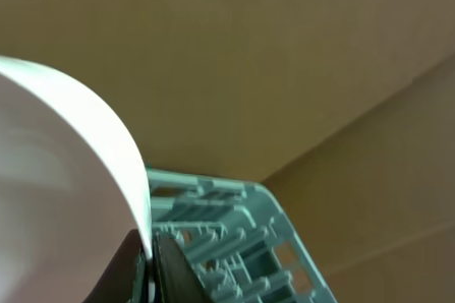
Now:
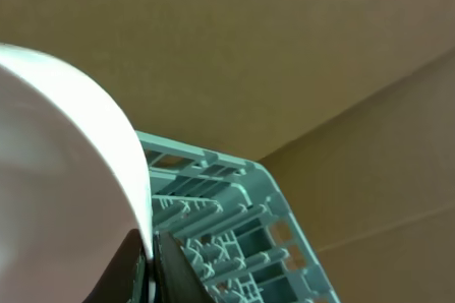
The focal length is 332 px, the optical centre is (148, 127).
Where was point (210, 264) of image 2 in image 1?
[213, 291]
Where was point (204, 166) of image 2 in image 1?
[200, 193]
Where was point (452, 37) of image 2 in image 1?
[446, 45]
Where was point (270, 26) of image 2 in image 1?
[244, 60]
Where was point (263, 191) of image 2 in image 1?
[266, 213]
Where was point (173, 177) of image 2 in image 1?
[170, 206]
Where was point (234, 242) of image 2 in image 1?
[240, 264]
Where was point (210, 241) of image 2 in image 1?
[214, 266]
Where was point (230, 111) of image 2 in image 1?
[223, 137]
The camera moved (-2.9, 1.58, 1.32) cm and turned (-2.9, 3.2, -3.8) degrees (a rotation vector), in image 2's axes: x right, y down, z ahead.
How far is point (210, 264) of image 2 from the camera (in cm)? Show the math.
Same point in image 1: (213, 291)
Lens distortion: small
Without the rotation = (213, 291) rotated by (2.9, -3.2, 3.8) degrees = (183, 273)
Shift in x = 183 - 210 = -27 px
Pixels from centre = 183 - 148 = 35 px
Depth = (focal length * move right - pixels from centre * move ahead) / shift = (332 * (-2.9) - 35 * 1.32) / (-27) = (-962.8 - 46.2) / (-27) = -1009 / (-27) = 37.4 cm
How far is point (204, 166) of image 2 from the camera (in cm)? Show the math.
Same point in image 1: (200, 193)
Lens distortion: small
Without the rotation = (200, 193) rotated by (2.9, -3.2, 3.8) degrees = (177, 178)
Shift in x = 177 - 204 = -27 px
Pixels from centre = 177 - 148 = 29 px
Depth = (focal length * move right - pixels from centre * move ahead) / shift = (332 * (-2.9) - 29 * 1.32) / (-27) = (-962.8 - 38.28) / (-27) = -1001.08 / (-27) = 37.1 cm
